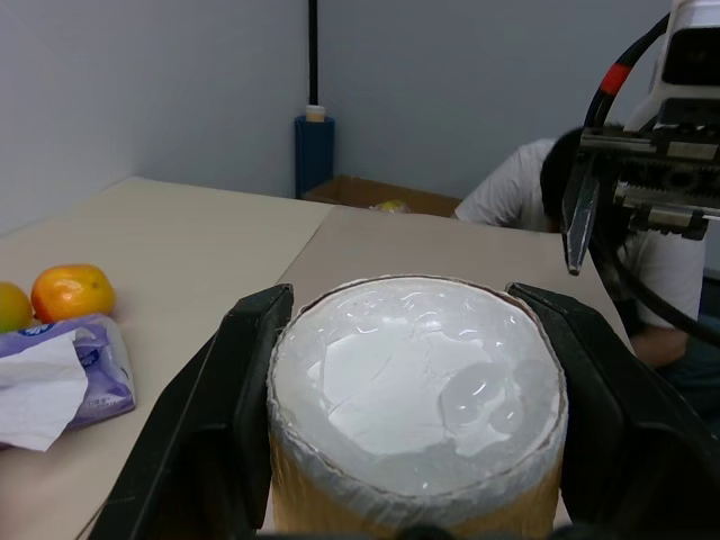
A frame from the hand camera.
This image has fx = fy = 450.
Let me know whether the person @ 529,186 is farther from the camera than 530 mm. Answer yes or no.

yes

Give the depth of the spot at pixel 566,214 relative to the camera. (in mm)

It's 194 mm away.

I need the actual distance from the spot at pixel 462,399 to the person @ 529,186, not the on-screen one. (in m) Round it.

Around 0.96 m.

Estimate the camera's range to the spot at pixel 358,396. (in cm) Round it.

I'd say 6 cm.

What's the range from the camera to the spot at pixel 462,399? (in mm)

Its depth is about 64 mm.

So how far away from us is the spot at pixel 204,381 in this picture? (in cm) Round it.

The camera is 6 cm from the spot at pixel 204,381.

